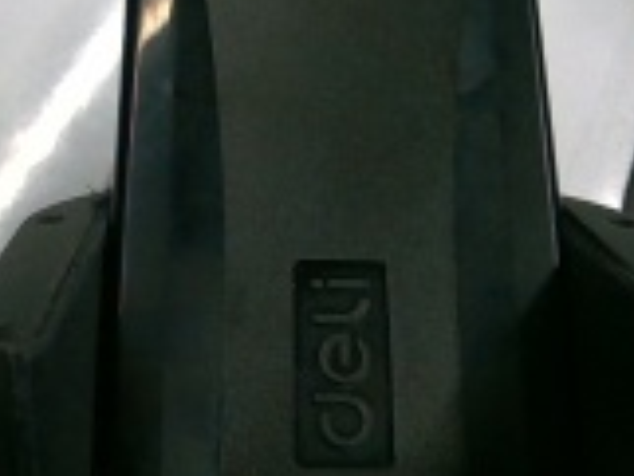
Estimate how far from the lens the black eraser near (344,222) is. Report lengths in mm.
81
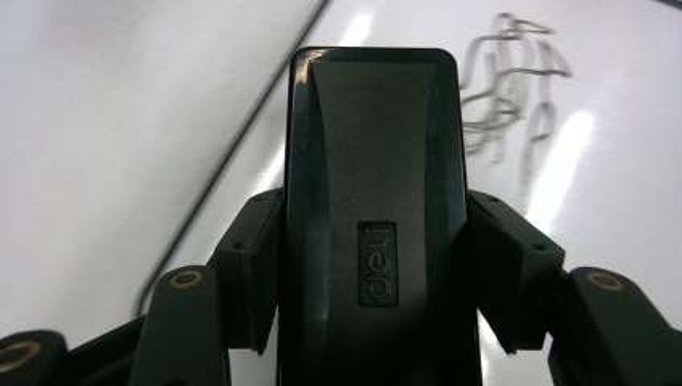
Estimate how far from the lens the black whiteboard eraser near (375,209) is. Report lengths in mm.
80
